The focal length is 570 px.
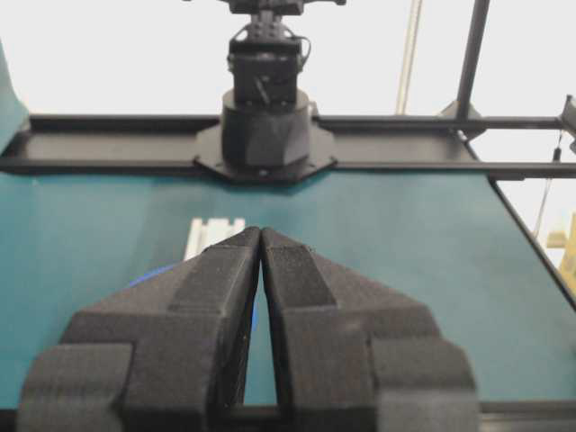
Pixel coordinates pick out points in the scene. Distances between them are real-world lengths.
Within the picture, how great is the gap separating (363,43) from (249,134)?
501 millimetres

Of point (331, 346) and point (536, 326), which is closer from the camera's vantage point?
point (331, 346)

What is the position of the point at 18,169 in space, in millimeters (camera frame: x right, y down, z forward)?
(-364, -60, 804)

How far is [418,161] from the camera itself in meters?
0.83

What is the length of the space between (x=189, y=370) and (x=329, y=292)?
31mm

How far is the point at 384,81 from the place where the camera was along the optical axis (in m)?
1.19

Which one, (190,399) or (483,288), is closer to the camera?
(190,399)

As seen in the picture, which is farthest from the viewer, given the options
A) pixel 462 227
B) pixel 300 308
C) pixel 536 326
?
pixel 462 227

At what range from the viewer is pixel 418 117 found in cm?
95.0

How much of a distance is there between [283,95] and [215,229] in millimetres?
192

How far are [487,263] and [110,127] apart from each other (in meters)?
0.61

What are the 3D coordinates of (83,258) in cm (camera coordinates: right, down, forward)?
(-21.2, 5.0, 62.4)

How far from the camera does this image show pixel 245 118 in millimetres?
734

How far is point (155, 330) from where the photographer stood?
0.09 m

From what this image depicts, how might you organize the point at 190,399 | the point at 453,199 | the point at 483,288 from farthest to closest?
the point at 453,199, the point at 483,288, the point at 190,399

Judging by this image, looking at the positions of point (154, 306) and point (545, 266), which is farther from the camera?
point (545, 266)

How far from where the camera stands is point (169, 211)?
0.72m

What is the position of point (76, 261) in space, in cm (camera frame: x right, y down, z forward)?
(-21.8, 5.3, 62.0)

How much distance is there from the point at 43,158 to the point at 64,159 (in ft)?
0.14

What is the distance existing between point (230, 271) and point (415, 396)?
5.5 cm

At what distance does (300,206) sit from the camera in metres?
0.73

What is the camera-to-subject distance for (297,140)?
77.5cm

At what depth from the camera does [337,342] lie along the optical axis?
0.09 metres
